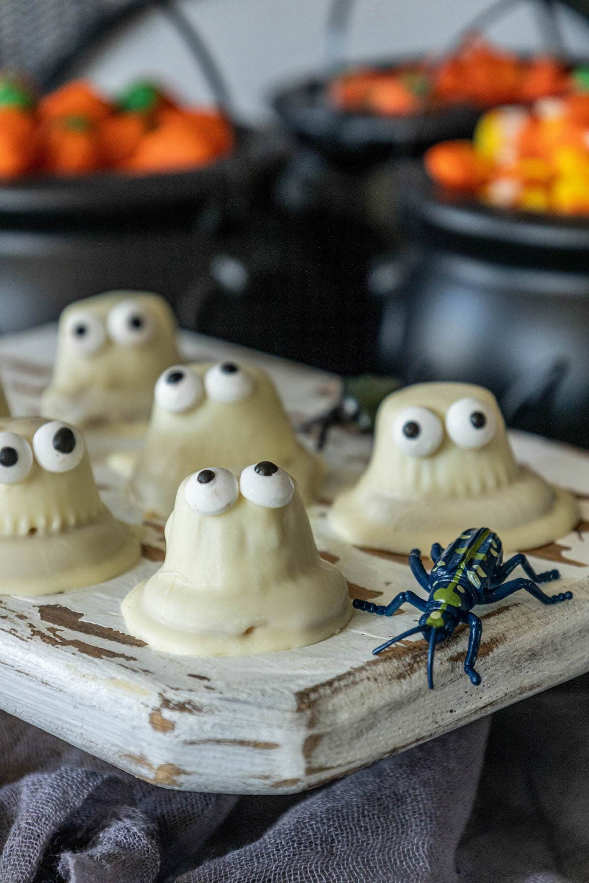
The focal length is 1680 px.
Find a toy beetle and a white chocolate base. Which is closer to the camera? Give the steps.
Toy beetle: at (463, 591), depth ≈ 28.3 cm
White chocolate base: at (451, 516), depth ≈ 32.0 cm
Comparison: 28.3 < 32.0
Answer: toy beetle
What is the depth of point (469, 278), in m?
0.435
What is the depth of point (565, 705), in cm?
30.4
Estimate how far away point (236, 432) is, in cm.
33.7
